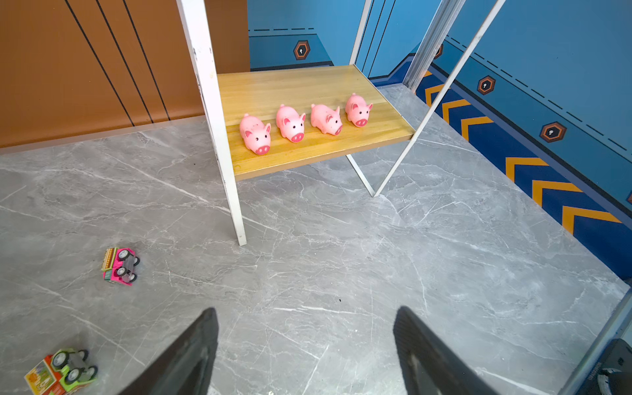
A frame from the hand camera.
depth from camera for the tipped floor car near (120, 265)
30.1 cm

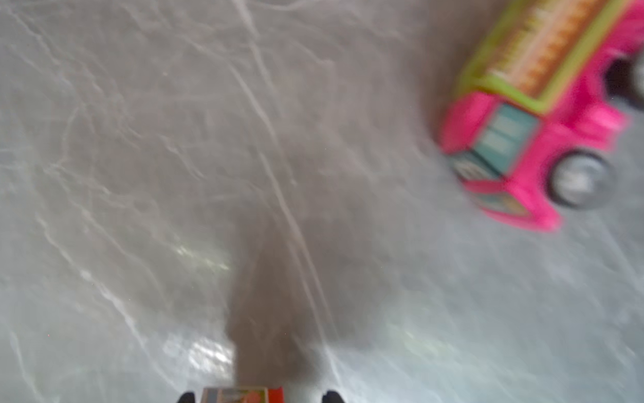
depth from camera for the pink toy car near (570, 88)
8.1 cm

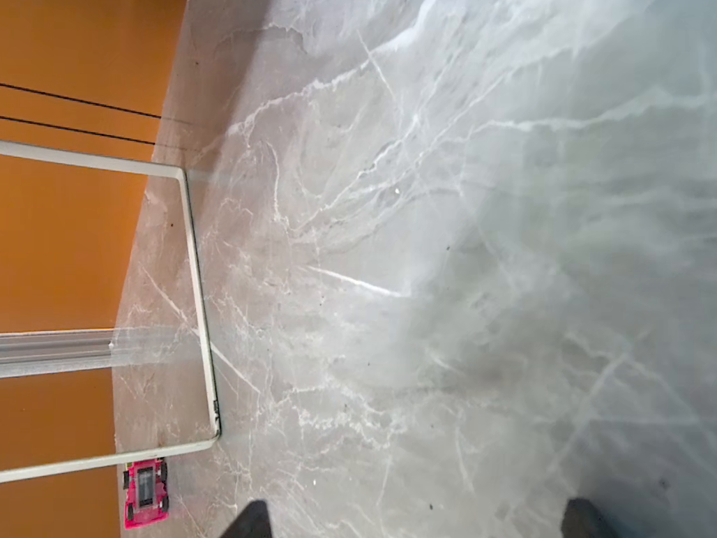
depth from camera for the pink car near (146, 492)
40.7 cm

